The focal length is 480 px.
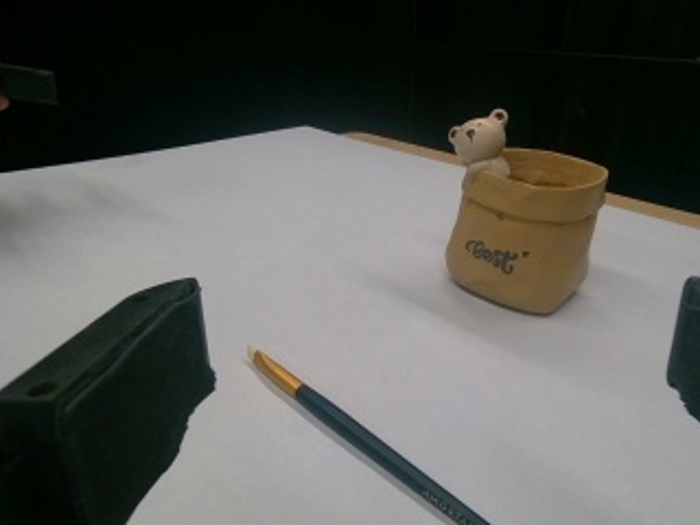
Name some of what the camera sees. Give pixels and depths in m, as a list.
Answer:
- pot (528, 230): 0.242 m
- brush (368, 440): 0.182 m

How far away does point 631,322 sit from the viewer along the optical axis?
253 mm

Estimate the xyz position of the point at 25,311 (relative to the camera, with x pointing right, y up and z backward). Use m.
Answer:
(-0.185, -0.028, -0.288)

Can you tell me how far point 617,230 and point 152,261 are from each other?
0.35 m

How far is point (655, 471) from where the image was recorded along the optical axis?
167 mm

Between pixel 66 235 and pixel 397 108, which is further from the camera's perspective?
pixel 397 108

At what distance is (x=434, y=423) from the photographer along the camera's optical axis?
0.642ft

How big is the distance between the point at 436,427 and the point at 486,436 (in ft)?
0.07

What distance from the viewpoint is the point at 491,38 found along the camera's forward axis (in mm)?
1526

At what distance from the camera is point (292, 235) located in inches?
14.90

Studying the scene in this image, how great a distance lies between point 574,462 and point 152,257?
0.975 ft

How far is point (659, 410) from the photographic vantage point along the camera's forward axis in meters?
0.19

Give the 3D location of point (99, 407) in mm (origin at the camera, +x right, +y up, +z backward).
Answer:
(-31, -18, -62)

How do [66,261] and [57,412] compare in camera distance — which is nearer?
[57,412]

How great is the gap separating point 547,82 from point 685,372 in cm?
166.6

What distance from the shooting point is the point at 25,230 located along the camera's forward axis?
0.40 m

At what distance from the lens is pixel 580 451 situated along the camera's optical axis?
17.7 cm

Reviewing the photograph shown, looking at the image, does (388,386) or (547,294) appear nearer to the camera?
(388,386)
